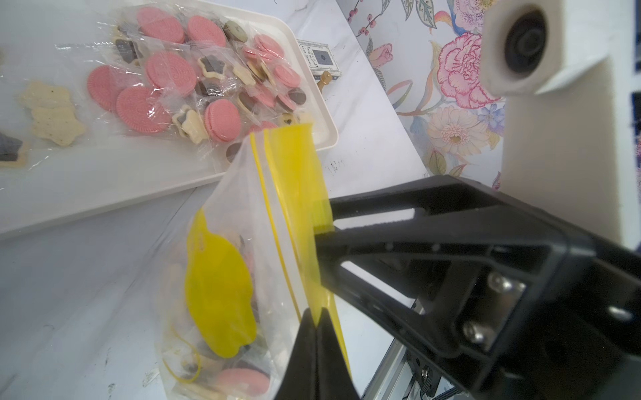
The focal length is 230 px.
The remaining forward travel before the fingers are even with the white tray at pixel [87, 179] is 11.2 centimetres.
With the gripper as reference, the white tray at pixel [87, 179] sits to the left.
